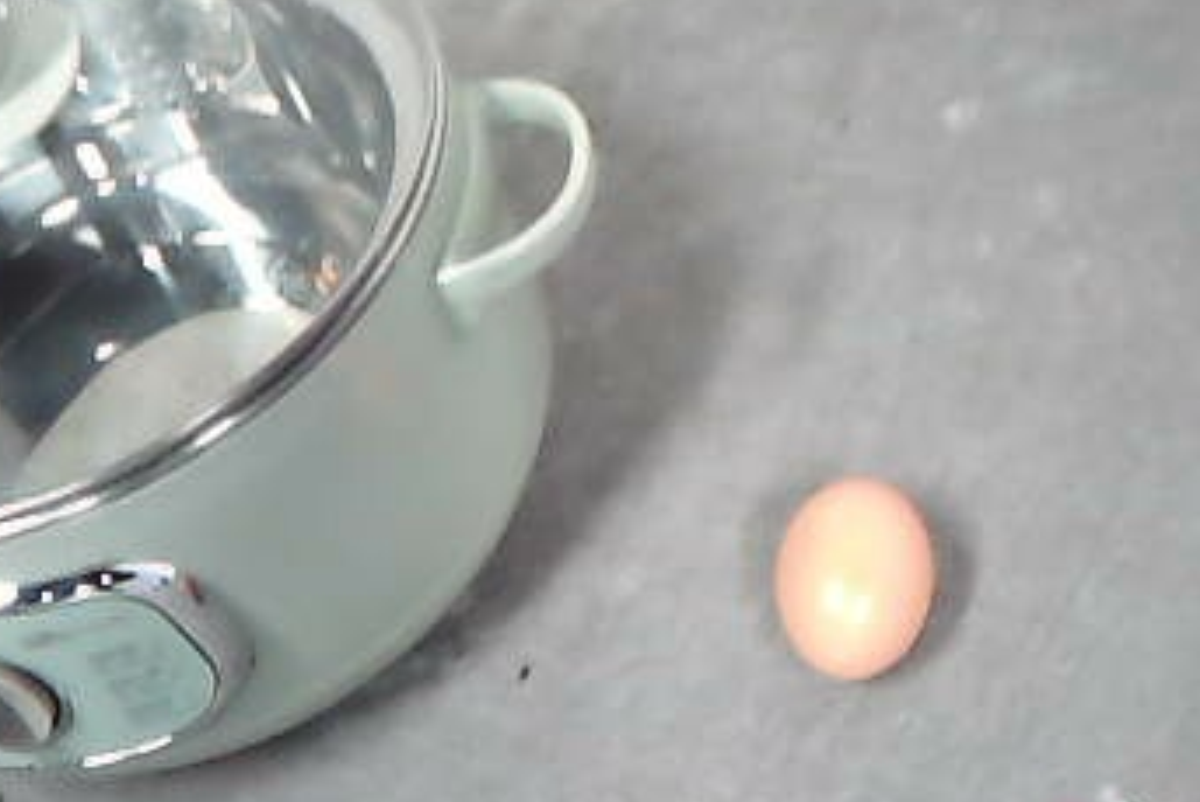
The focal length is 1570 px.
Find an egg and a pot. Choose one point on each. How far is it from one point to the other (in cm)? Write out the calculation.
Egg: pixel (851, 579), depth ≈ 41.5 cm
Pot: pixel (232, 520), depth ≈ 37.2 cm
Difference across the image ≈ 15.4 cm
Depth difference = 41.5 − 37.2 = 4.3 cm
Total distance = √(difference across the image² + depth difference²) = √(15.4² + 4.3²) = 16.0 cm
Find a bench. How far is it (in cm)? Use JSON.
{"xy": [1121, 120], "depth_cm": 52.9}
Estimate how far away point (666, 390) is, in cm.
50.7
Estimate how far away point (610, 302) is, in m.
0.531
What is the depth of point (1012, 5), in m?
0.570
